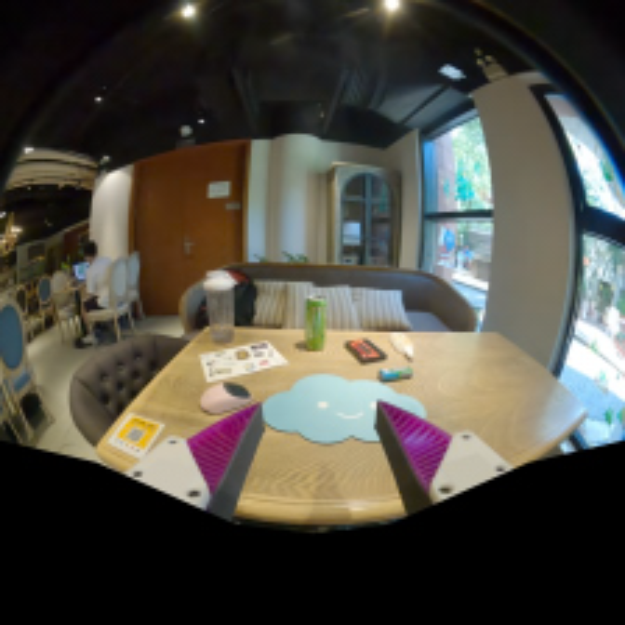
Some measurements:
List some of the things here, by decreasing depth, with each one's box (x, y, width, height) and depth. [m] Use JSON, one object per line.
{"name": "striped pillow", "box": [251, 279, 36, 47], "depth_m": 1.653}
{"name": "gray sofa", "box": [179, 262, 298, 76], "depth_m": 1.641}
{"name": "black backpack", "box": [195, 271, 62, 58], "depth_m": 1.599}
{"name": "striped pillow", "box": [285, 282, 75, 47], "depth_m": 1.584}
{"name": "striped pillow", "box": [352, 287, 61, 45], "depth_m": 1.505}
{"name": "clear plastic cup", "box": [204, 271, 30, 72], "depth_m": 0.662}
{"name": "green drink can", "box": [304, 296, 22, 56], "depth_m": 0.660}
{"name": "blue marker", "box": [379, 368, 34, 14], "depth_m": 0.540}
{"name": "blue cloud-shaped placemat", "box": [262, 374, 165, 70], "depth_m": 0.452}
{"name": "pink computer mouse", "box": [201, 382, 50, 31], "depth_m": 0.435}
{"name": "yellow and white card", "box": [109, 413, 56, 45], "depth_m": 0.311}

